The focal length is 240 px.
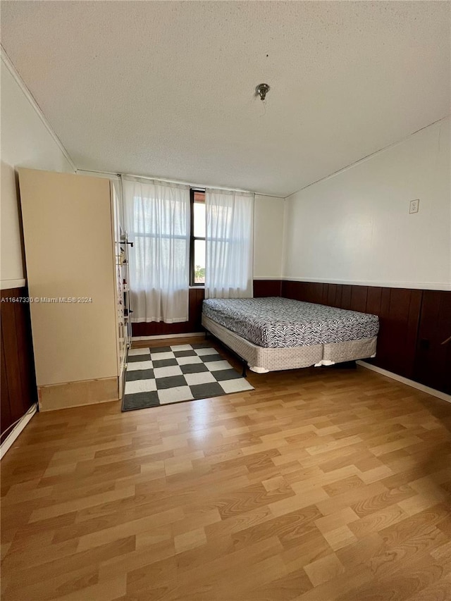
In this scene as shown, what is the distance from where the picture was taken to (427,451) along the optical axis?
58.7 inches

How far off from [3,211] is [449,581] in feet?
9.29

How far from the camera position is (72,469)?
1.31 m

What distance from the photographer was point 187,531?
1006mm

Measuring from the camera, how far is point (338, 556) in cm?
93

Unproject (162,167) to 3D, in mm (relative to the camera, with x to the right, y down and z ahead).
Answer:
(-845, -1785, 3162)

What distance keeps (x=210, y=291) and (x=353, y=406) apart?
8.63 ft

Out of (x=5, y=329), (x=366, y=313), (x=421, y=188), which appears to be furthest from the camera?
(x=366, y=313)

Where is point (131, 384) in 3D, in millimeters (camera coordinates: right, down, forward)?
(-910, 811, 2283)

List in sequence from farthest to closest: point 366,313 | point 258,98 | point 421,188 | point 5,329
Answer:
point 366,313
point 421,188
point 258,98
point 5,329

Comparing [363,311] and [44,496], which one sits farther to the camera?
[363,311]

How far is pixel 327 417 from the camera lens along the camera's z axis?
184 cm

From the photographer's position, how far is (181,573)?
0.86m

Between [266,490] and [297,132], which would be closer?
[266,490]

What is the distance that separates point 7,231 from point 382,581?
2590 millimetres

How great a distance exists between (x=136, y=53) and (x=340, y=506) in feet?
9.23

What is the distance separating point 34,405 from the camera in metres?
1.84

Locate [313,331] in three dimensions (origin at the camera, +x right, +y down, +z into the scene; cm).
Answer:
(85, 30, 228)

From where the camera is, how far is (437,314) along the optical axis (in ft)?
7.11

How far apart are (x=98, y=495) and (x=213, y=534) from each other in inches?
23.5

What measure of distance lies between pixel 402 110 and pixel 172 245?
9.79 feet

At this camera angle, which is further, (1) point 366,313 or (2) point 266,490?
(1) point 366,313

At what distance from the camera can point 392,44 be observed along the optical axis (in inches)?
55.8
